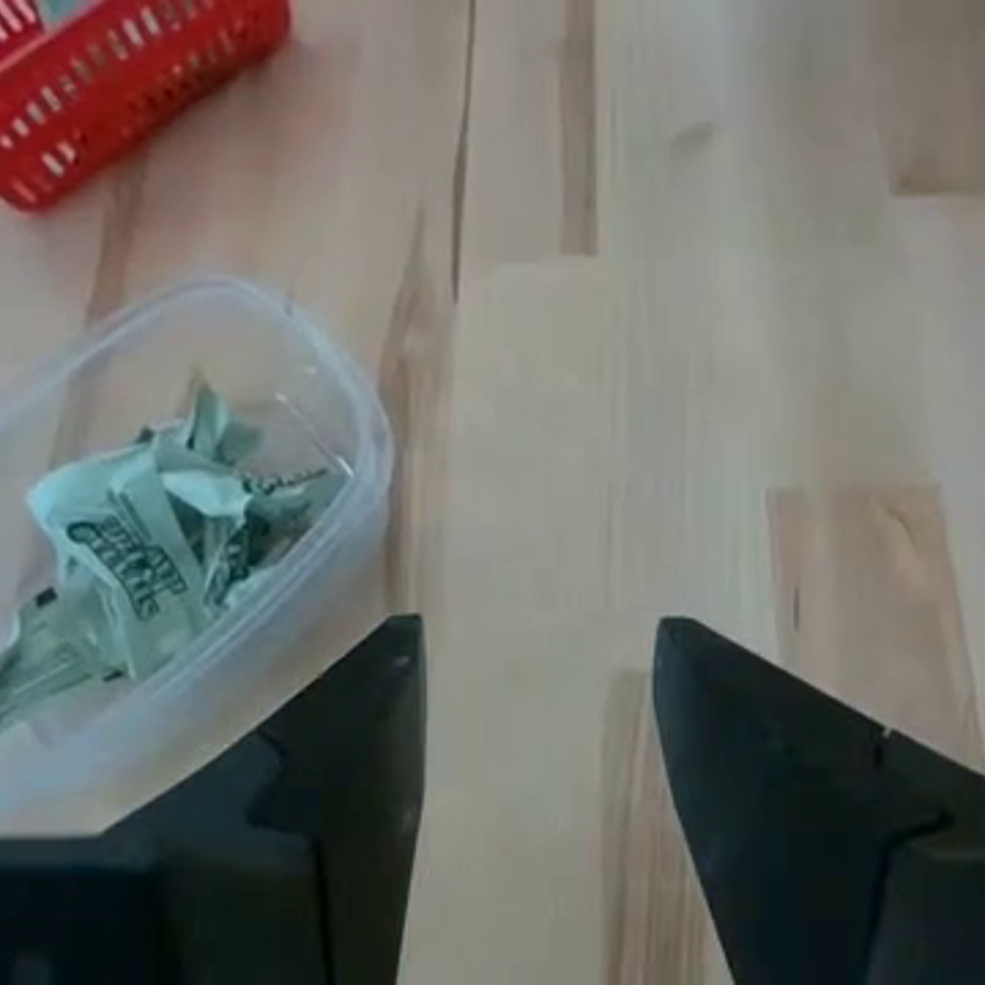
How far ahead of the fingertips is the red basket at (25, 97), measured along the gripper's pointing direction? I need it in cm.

22.0

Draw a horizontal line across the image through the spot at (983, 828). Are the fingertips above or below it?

above

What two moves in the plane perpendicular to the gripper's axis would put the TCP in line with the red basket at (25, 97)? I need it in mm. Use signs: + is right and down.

(-154, -82)

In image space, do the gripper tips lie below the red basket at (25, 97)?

yes

